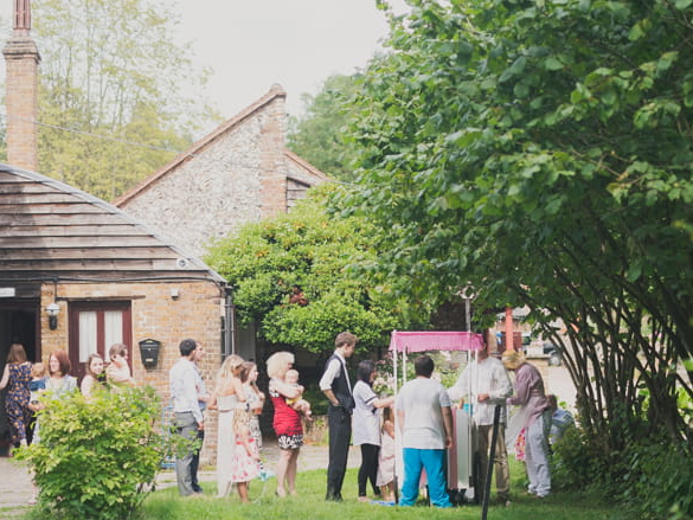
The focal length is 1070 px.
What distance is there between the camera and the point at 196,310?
1946 cm

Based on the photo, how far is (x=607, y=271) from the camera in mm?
10658

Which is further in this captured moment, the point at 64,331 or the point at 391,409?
the point at 64,331

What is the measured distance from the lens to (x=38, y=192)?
64.3ft

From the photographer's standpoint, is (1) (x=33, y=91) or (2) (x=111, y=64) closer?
(1) (x=33, y=91)

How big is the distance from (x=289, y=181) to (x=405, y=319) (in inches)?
318

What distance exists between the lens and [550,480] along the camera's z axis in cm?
1438

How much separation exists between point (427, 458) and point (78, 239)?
31.9ft

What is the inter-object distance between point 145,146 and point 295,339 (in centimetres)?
1895

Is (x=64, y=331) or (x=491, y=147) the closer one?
(x=491, y=147)

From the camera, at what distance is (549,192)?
8.05m

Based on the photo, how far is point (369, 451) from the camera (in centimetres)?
1309

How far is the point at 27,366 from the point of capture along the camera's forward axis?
16.5m

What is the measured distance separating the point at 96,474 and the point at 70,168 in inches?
1358

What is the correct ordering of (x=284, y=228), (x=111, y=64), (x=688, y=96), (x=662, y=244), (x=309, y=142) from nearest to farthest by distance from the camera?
1. (x=688, y=96)
2. (x=662, y=244)
3. (x=284, y=228)
4. (x=111, y=64)
5. (x=309, y=142)

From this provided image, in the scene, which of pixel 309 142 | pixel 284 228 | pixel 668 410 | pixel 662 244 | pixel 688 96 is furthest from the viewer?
pixel 309 142

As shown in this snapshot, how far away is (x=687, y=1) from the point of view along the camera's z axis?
668cm

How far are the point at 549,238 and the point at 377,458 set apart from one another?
529 centimetres

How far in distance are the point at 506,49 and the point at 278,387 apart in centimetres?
559

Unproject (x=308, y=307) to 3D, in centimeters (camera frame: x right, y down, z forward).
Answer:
(-82, 103, 2327)

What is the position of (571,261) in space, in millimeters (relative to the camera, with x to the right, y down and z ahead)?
(2418, 12, 11539)

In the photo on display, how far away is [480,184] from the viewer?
25.0ft

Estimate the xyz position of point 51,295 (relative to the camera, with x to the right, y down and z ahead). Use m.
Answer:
(-5.36, 0.65, 19.47)
